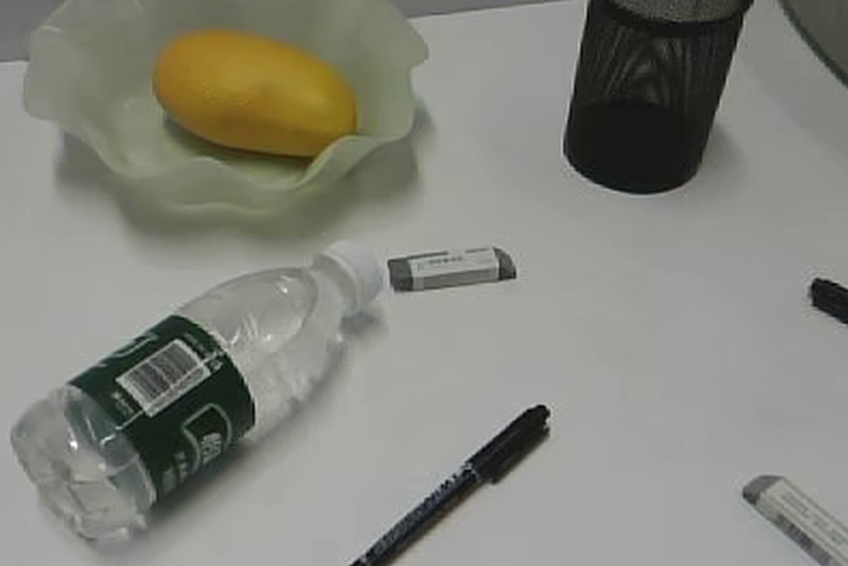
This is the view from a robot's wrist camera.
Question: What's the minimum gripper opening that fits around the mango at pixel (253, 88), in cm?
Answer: I'd put it at 6.1 cm.

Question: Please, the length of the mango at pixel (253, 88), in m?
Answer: Around 0.112 m, longest side.

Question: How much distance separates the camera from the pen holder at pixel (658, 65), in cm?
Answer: Estimated at 51.1 cm.

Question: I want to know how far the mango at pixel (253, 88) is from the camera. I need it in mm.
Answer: That's 543 mm.

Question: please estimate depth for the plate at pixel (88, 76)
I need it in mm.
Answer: Looks like 576 mm.

